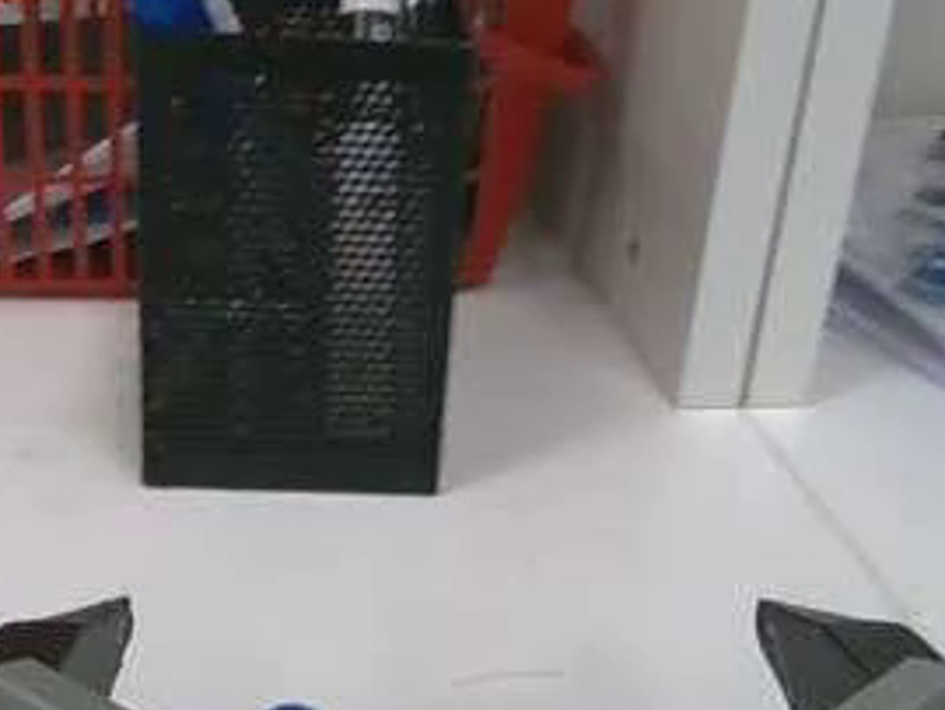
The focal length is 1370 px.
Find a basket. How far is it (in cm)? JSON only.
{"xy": [299, 145], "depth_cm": 29.0}
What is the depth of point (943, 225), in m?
0.414
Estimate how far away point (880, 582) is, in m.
0.308
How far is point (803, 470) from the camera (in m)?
0.350
